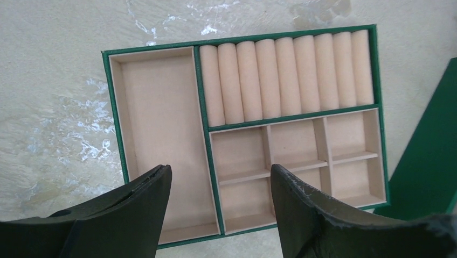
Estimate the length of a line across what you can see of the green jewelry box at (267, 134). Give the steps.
Actual size ≈ 21.5 cm
Endpoints: (119, 150), (382, 122)
Apparent size = √((382 - 119)² + (150 - 122)²) = 264 px
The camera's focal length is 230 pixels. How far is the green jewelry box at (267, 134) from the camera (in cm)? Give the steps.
Distance = focal length · actual size / apparent size = 230 · 21.5 / 264 = 18.7 cm
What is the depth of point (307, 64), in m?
0.187
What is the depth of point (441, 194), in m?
0.177
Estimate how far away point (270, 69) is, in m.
0.183
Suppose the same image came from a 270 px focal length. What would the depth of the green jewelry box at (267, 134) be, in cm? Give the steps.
Distance = focal length · actual size / apparent size = 270 · 21.5 / 264 = 22.0 cm
